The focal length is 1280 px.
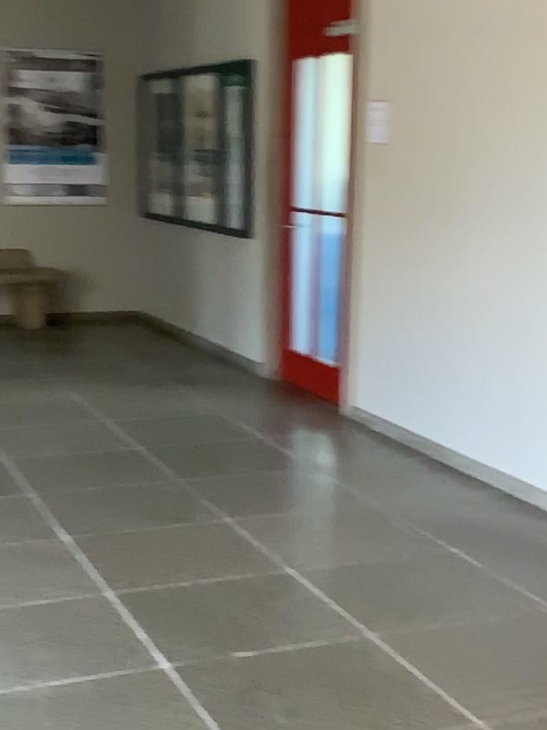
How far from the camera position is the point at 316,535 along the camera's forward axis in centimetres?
495

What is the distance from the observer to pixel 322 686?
3639mm

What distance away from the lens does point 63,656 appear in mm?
3814

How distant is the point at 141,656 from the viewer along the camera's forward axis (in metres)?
3.83

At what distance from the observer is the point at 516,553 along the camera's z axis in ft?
15.8
